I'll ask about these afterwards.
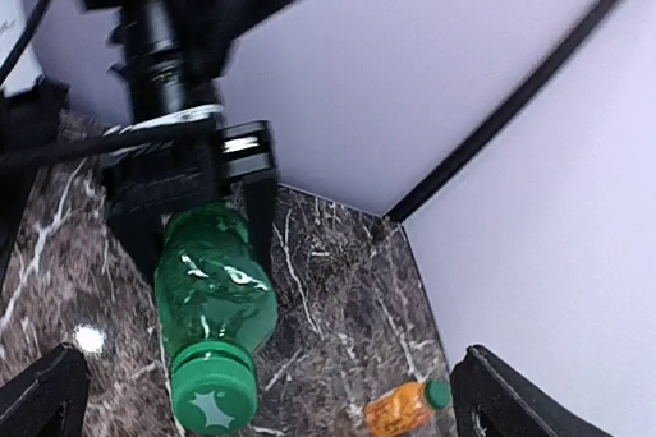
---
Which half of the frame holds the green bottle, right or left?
left
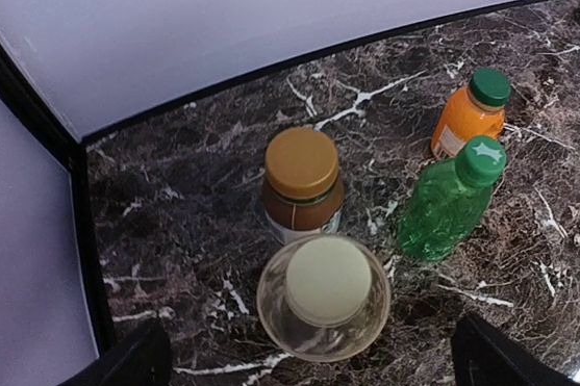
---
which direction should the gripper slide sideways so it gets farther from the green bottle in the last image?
left
